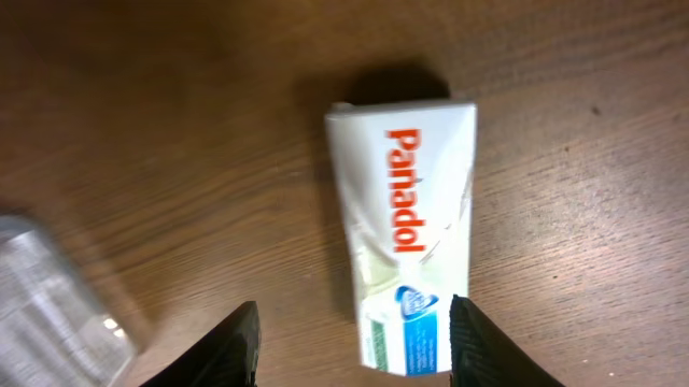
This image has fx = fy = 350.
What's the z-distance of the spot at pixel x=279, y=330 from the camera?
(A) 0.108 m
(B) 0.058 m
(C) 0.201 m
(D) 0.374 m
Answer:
(C)
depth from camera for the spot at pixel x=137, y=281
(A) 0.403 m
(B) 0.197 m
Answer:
(B)
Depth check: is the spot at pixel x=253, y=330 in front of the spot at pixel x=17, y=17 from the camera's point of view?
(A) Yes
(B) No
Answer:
(A)
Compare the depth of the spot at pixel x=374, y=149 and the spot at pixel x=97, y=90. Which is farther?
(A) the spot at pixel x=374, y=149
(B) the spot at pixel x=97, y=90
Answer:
(B)
